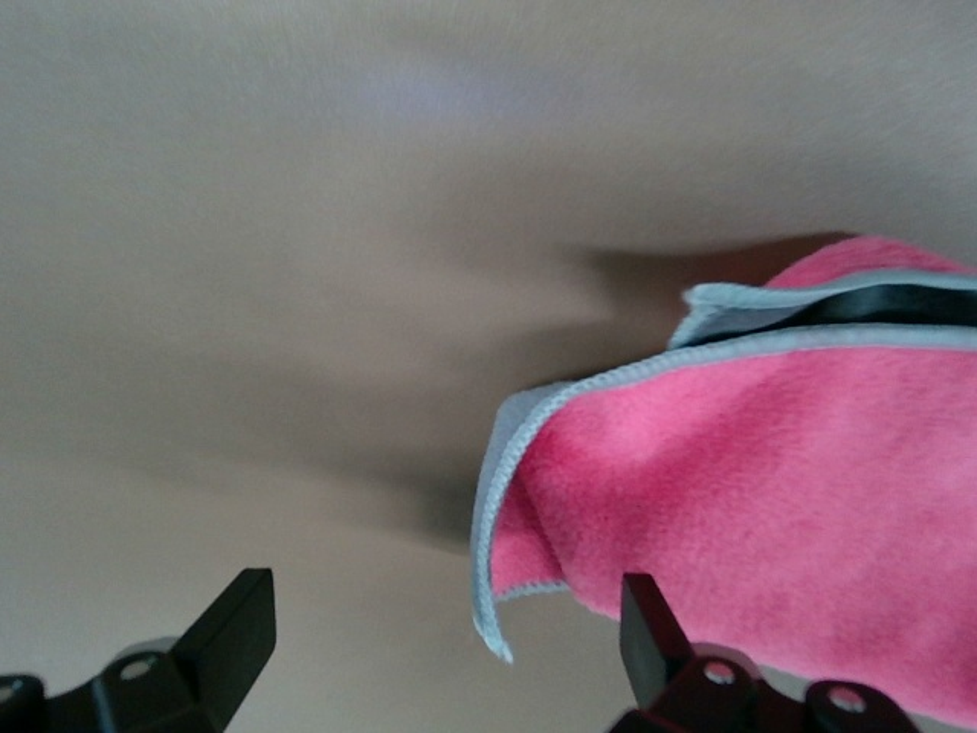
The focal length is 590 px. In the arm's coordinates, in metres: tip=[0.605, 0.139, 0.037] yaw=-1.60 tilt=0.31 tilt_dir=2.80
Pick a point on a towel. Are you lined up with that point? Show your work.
Towel: at (762, 490)
Where the gripper would land: (470, 498)
Gap right in the image: about 0.086 m
Gap up in the image: about 0.021 m
Image right, in the arm's axes = (cos(yaw), sin(yaw)) = (cos(-1.60), sin(-1.60)) = (-0.029, -1.000)
Image up, in the arm's axes = (-sin(yaw), cos(yaw)) = (1.000, -0.029)
Move = gap right * image right + gap up * image up = 0.086 * (-0.029, -1.000) + 0.021 * (1.000, -0.029) = (0.019, -0.087) m
New position = tip + move = (0.605, 0.139) + (0.019, -0.087) = (0.624, 0.052) m
Length of the move = sqrt(0.019^2 + (-0.087)^2) = 0.089 m
Lined up (within 0.02 m)? 0.089 >= 0.02, so no
